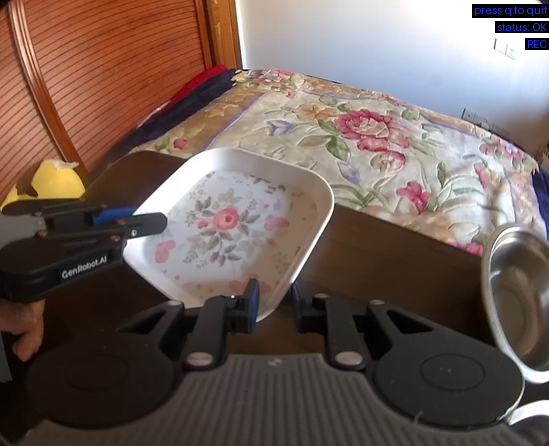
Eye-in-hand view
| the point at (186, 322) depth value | 0.079 m |
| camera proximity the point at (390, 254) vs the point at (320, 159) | The point at (390, 254) |
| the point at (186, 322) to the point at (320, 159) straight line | 0.658 m |
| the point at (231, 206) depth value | 0.192 m |
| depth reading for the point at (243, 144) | 0.714 m |
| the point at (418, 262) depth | 0.179 m |
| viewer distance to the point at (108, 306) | 0.168 m |
